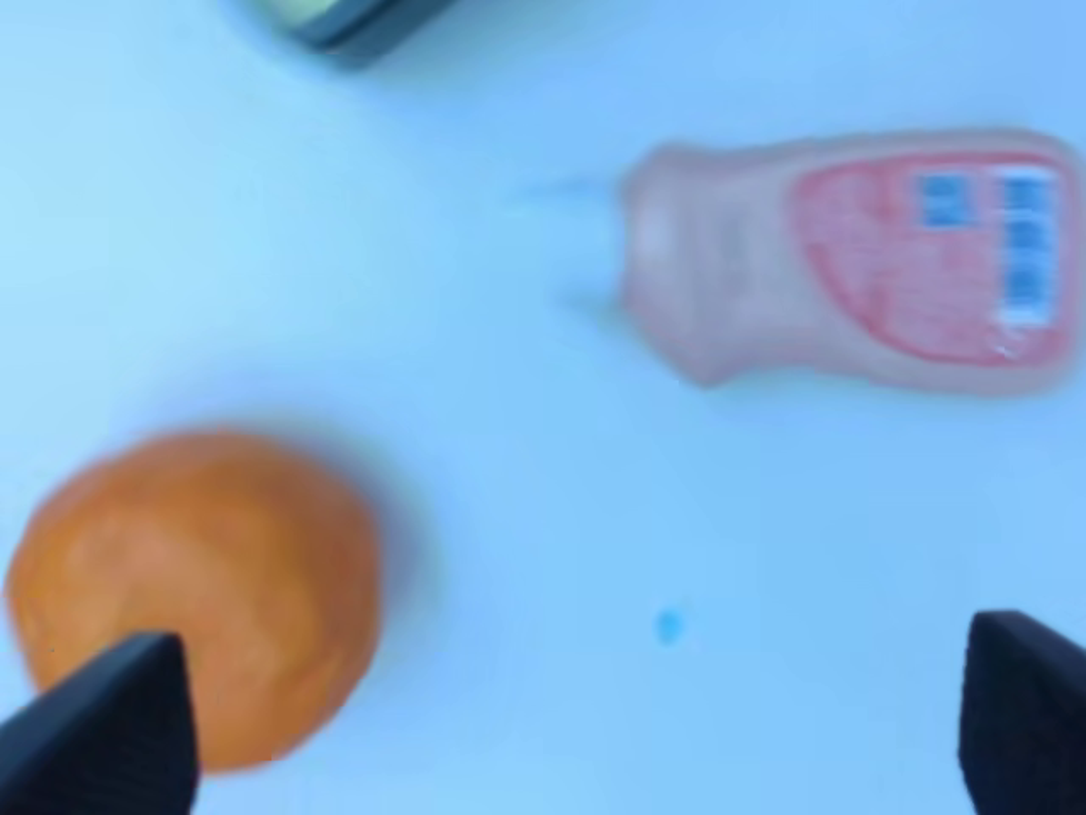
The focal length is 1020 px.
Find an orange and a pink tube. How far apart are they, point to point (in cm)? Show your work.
Orange: at (195, 586), depth ~ 18.8 cm
Pink tube: at (864, 262), depth ~ 20.9 cm
Offset in the image plane ~ 14.3 cm
Depth offset = 20.9 - 18.8 = 2.1 cm
Distance = sqrt(offset in the image plane**2 + depth offset**2) = sqrt(14.3**2 + 2.1**2) = 14.5 cm
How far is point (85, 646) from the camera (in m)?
0.189
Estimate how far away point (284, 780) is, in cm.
25.4
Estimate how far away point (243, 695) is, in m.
0.187
